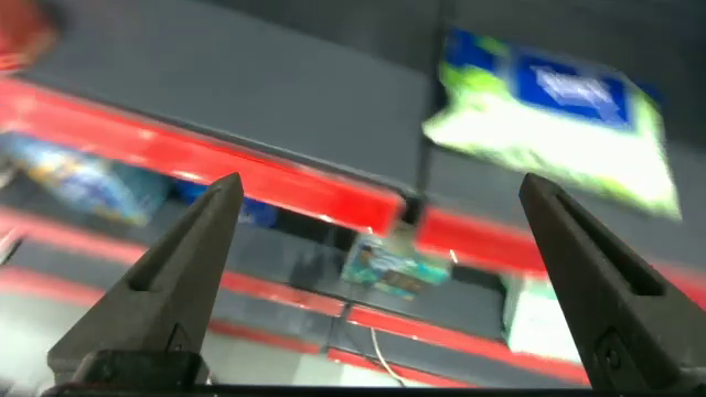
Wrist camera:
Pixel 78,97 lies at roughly 11 inches from the camera.
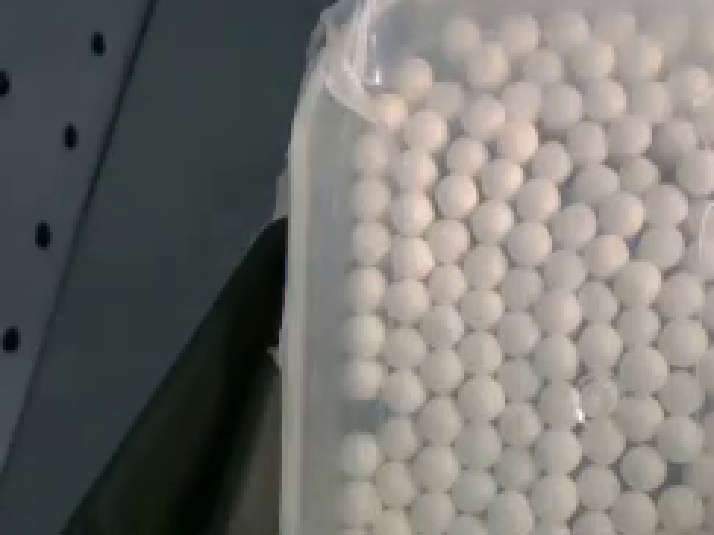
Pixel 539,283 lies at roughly 4 inches from the camera.
